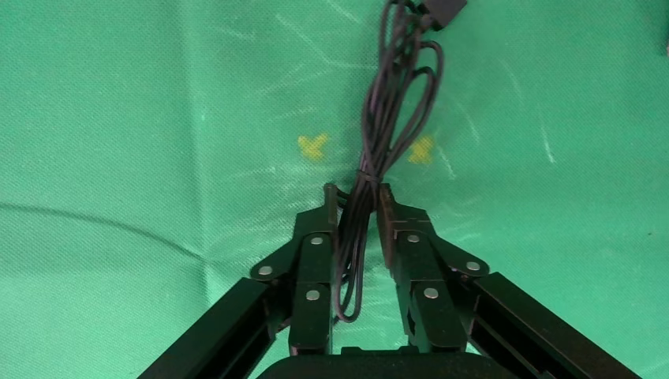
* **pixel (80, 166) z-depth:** 14.9 centimeters
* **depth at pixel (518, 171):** 18.0 centimeters
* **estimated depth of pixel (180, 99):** 14.9 centimeters
